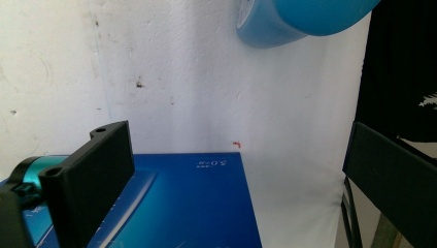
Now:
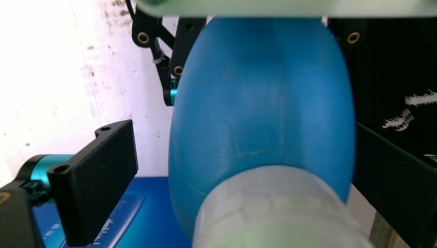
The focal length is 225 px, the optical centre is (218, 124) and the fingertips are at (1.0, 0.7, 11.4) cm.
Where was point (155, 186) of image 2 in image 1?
[168, 162]
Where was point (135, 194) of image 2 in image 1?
[145, 170]
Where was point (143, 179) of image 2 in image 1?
[153, 155]
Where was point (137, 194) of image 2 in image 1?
[148, 170]
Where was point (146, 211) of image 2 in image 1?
[161, 185]
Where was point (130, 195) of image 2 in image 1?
[139, 171]
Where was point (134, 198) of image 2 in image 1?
[144, 174]
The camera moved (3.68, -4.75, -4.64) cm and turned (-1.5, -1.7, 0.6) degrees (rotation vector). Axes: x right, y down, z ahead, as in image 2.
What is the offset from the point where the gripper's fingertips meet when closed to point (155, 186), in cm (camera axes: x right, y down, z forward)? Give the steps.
Match in image 1: (168, 162)
Lens distortion: small
Without the rotation = (168, 162) rotated by (1.5, 1.7, -0.6) degrees = (176, 156)
Disparity in y = 156 - 186 = -30 px
Pixels from centre = 156 - 124 = 32 px
Depth = (focal length * move down - pixels from centre * move ahead) / disparity = (225 * (-4.75) - 32 * (-4.64)) / (-30) = (-1068.75 - (-148.48)) / (-30) = -920.27 / (-30) = 30.7 cm
Right of the camera ≈ -8.7 cm
Down from the camera ≈ 8.6 cm
From the fingertips = (right, down, depth) - fingertips = (-8.7, 8.6, 30.7) - (1.0, 0.7, 11.4) = (-9.7, 7.9, 19.3) cm
Would closing now pinch that exact spot? no
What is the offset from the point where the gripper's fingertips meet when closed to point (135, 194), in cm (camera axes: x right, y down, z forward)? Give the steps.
Match in image 1: (145, 170)
Lens distortion: small
Without the rotation = (145, 170) rotated by (1.5, 1.7, -0.6) degrees = (153, 164)
Disparity in y = 164 - 194 = -30 px
Pixels from centre = 164 - 124 = 40 px
Depth = (focal length * move down - pixels from centre * move ahead) / disparity = (225 * (-4.75) - 40 * (-4.64)) / (-30) = (-1068.75 - (-185.6)) / (-30) = -883.15 / (-30) = 29.4 cm
Right of the camera ≈ -11.0 cm
Down from the camera ≈ 9.3 cm
From the fingertips = (right, down, depth) - fingertips = (-11.0, 9.3, 29.4) - (1.0, 0.7, 11.4) = (-12.0, 8.6, 18.0) cm
Would closing now pinch that exact spot? no
